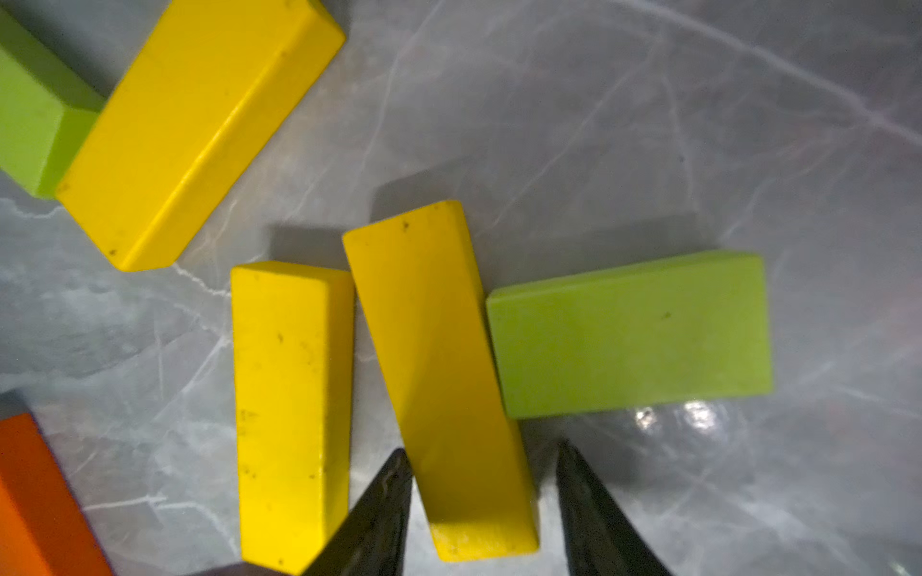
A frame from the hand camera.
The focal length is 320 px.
Operator: need to line up on the loose yellow bar @ (439,375), how much each way
(Unit: millimeters)
Robot: 9 millimetres left, then 32 millimetres up
